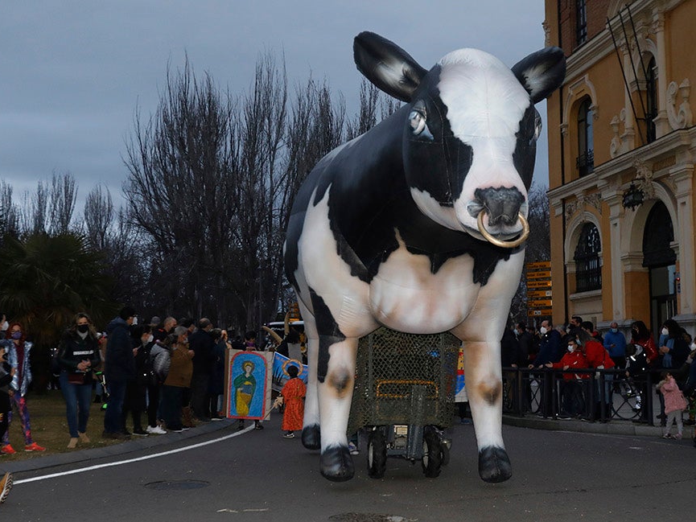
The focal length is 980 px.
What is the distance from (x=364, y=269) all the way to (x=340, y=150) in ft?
4.97

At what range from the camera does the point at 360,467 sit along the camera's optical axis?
30.7 feet

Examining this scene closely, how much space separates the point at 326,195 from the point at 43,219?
166 feet

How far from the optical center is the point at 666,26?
25.8m

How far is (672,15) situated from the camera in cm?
2570

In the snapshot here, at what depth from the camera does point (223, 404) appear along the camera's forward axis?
16890mm

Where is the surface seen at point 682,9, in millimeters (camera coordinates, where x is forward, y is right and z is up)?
(25136, 8593, 6465)

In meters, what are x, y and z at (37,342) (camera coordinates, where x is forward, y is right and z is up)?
(21.99, -6.91, -1.81)

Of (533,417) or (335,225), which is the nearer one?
(335,225)

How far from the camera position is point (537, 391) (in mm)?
17737

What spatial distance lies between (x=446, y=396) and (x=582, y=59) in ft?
79.9

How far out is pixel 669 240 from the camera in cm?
2628

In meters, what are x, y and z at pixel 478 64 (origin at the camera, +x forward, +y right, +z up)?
(5.97, 0.79, 1.19)

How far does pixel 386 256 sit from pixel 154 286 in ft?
108

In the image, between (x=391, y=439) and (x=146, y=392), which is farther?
(x=146, y=392)

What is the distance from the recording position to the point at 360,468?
9288 mm

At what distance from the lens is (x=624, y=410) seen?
55.8 ft

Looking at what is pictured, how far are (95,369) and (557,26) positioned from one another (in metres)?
24.2

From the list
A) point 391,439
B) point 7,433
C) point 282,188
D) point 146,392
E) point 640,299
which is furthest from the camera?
point 282,188

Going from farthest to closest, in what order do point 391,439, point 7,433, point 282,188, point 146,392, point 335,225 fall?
point 282,188 → point 146,392 → point 7,433 → point 391,439 → point 335,225

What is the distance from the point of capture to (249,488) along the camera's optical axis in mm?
8191

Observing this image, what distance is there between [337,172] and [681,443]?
8029 mm

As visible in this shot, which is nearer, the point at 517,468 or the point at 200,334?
the point at 517,468
